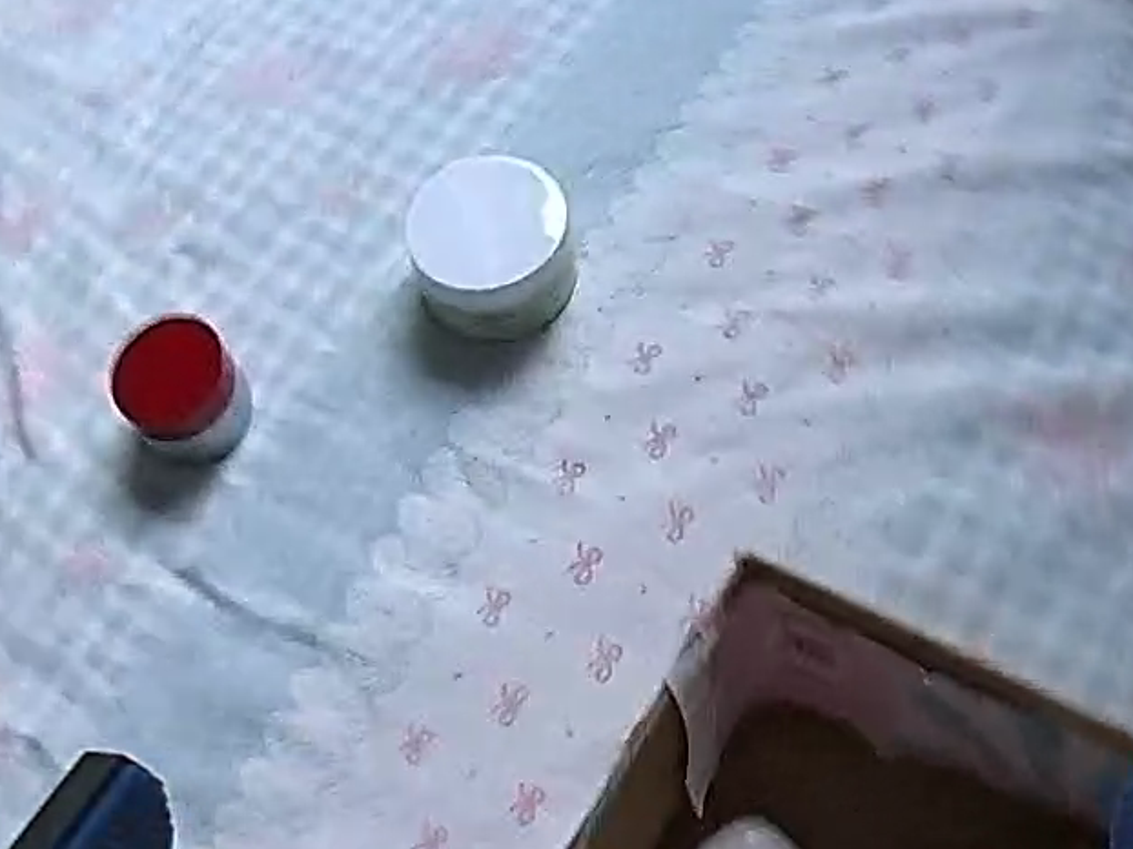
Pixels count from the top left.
If crop_x is updated from the white lid at 492,246's center x to the red lid at 173,387's center x, does the crop move toward the right or left?
Answer: Left
Picture a shutter sliding up over the image from the bottom. Which gets covered first: the red lid at 173,387 or the white lid at 492,246?
Answer: The red lid
Suppose the frame were flipped horizontally; would the white lid at 492,246 then be leftward of the red lid at 173,387?
Answer: Yes
If the photo were flipped upside down, which of the white lid at 492,246 or the red lid at 173,387 would end up nearer the top edge?
Answer: The red lid
